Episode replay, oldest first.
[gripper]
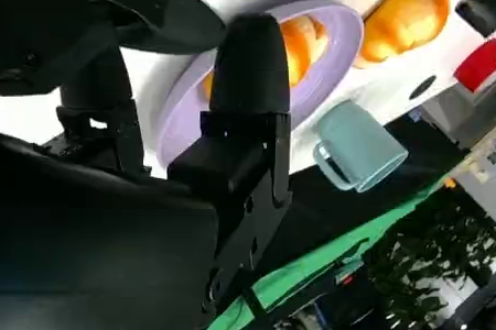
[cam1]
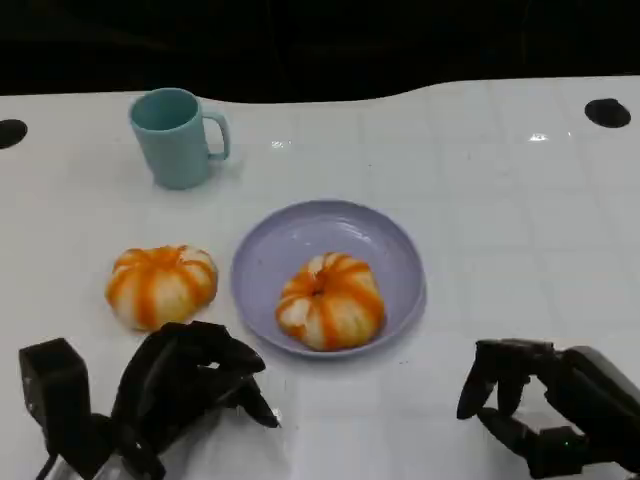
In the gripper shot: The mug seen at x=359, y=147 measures 4.4 in across.
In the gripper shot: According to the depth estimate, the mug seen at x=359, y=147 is 20.1 in from the camera.
